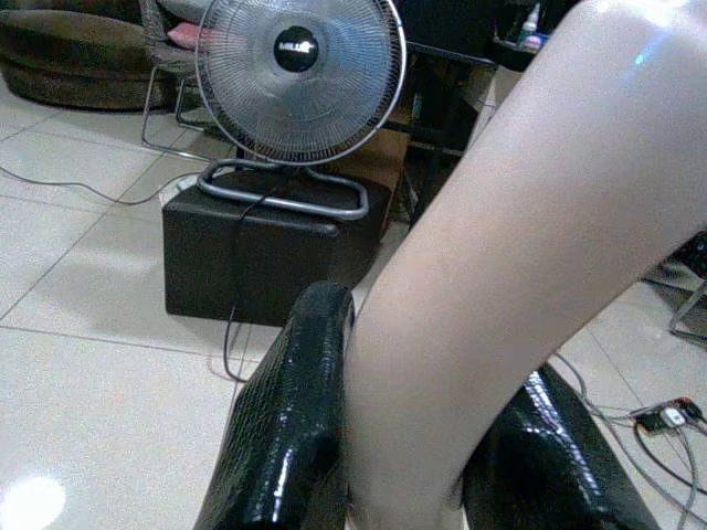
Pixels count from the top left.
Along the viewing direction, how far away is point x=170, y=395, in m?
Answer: 0.871 metres
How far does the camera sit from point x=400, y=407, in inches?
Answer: 2.4 inches
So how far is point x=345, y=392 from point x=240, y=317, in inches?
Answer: 41.1 inches
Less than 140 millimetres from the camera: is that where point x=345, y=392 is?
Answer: yes
